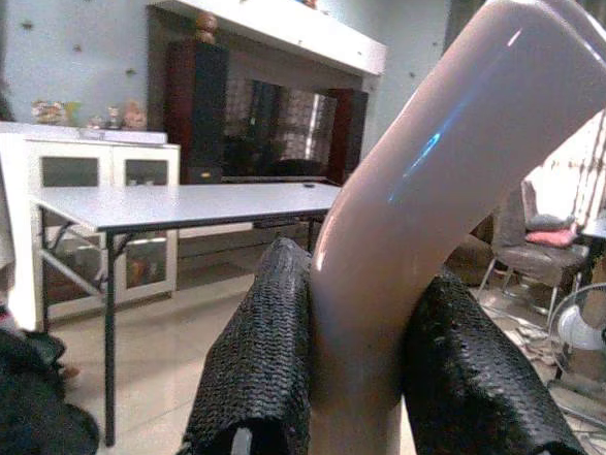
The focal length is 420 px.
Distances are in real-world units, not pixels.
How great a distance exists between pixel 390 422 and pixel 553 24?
0.075 meters

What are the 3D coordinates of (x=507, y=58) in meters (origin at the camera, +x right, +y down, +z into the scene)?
(0.032, -0.026, 0.064)

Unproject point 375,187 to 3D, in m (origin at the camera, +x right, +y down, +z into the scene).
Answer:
(0.012, -0.007, 0.071)

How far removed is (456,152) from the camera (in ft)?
0.219

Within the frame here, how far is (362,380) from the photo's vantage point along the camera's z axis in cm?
7.7

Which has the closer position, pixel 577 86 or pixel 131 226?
pixel 577 86

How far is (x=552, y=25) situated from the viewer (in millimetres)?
62

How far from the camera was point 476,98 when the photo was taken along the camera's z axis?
66 mm

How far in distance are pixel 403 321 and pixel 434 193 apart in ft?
0.077

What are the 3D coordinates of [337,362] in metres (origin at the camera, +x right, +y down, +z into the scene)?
(0.006, 0.025, 0.077)

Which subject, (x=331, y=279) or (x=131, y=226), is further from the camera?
(x=131, y=226)

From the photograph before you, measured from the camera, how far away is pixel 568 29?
6.2cm

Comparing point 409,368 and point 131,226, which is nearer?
point 409,368

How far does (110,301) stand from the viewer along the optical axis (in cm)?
106.1

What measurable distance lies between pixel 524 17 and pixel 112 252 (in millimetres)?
1111

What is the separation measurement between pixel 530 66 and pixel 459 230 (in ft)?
0.090

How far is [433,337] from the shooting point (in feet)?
0.229

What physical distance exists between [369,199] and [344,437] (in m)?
0.047

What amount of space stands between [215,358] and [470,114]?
0.056m

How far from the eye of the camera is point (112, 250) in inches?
41.23

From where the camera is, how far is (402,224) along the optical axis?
0.227 ft
